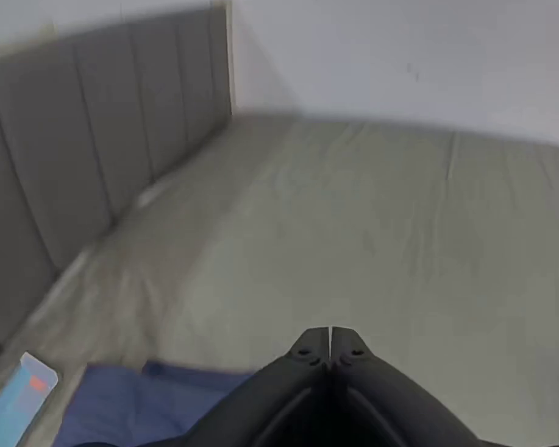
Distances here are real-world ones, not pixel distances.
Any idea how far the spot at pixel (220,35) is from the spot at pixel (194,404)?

Approximately 92.3 centimeters.

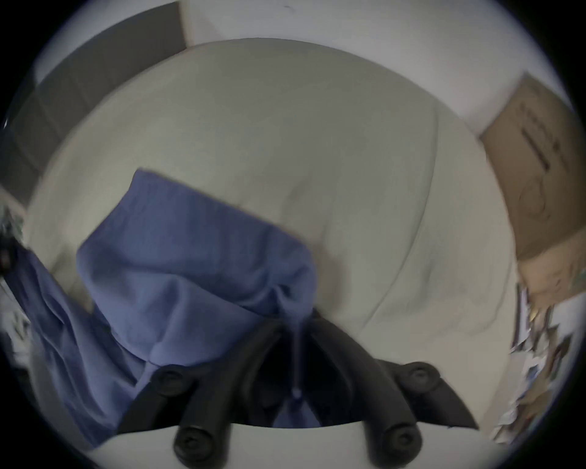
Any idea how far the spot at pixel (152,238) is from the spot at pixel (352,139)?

Approximately 21.0 centimeters.

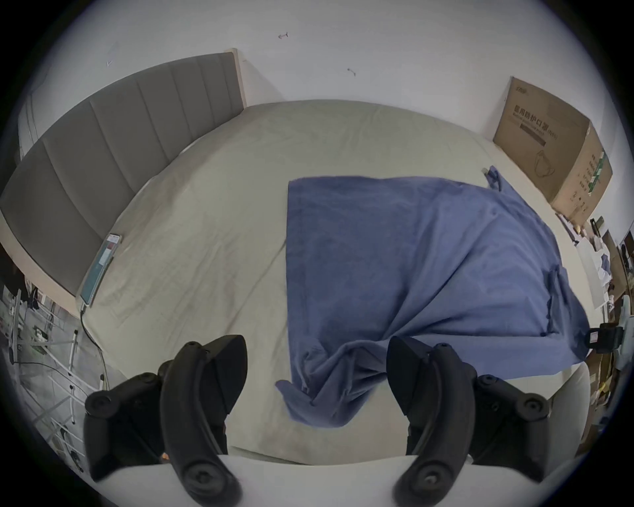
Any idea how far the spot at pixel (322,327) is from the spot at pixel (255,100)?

Approximately 116.1 centimeters.

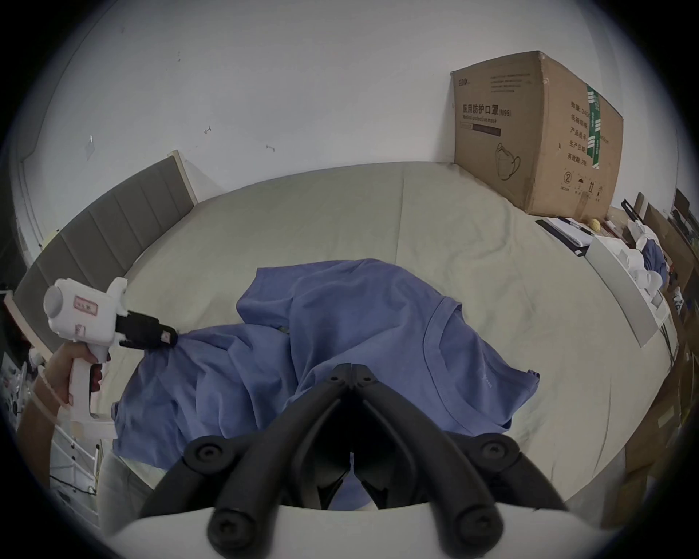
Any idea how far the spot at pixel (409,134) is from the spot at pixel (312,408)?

Approximately 108.3 centimeters.

